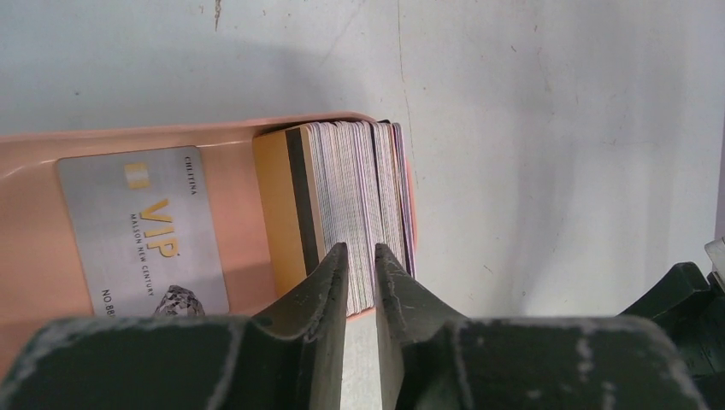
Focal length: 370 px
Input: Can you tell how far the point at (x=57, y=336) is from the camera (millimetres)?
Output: 32 mm
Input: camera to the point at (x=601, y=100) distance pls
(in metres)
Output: 0.379 m
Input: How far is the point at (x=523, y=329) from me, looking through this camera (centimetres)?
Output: 3.3 cm
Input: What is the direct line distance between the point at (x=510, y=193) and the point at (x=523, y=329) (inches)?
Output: 11.8 in
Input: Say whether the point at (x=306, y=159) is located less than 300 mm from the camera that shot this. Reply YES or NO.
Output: YES
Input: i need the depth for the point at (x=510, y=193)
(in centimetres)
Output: 31.0 cm
